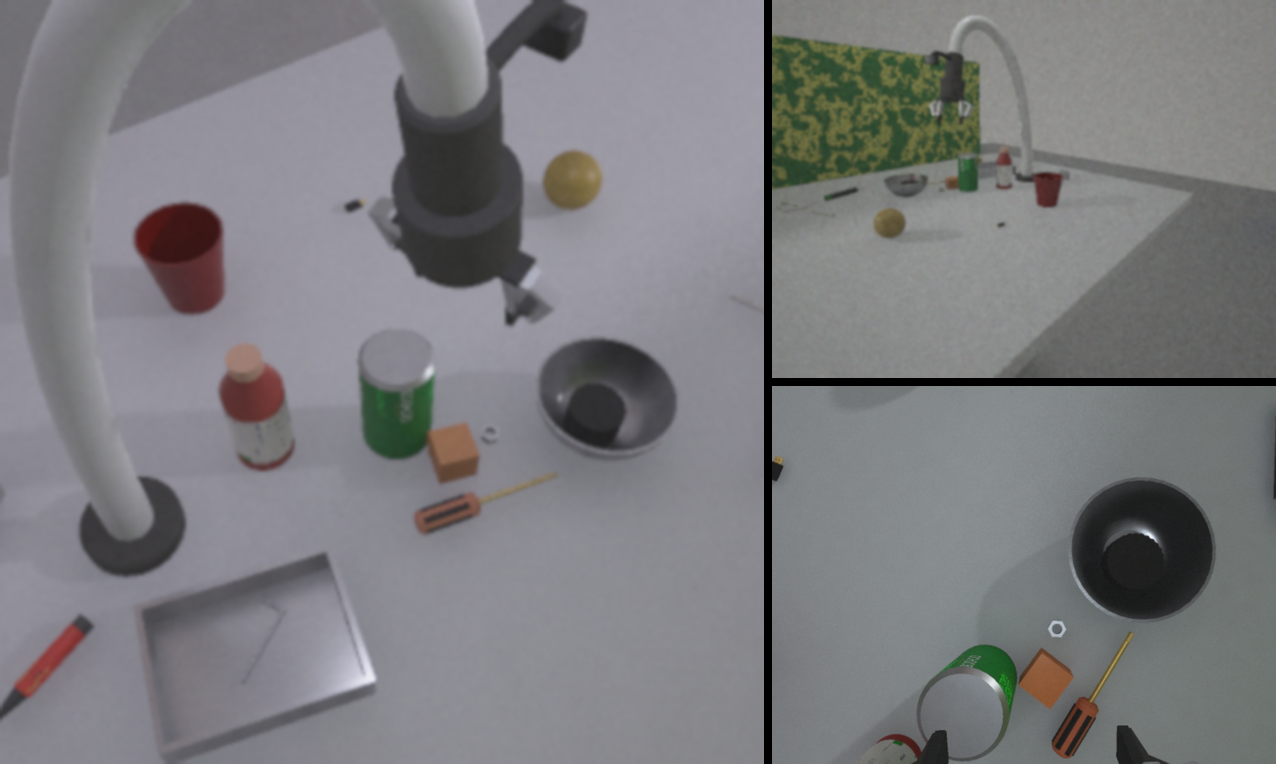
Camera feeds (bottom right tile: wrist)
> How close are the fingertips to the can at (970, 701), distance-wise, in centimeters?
10.6
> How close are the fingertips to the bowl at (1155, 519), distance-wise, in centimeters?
27.7
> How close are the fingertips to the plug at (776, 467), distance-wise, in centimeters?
39.5
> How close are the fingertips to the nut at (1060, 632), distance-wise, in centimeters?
21.3
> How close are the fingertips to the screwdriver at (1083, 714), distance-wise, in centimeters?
20.7
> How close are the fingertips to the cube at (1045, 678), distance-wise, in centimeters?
18.3
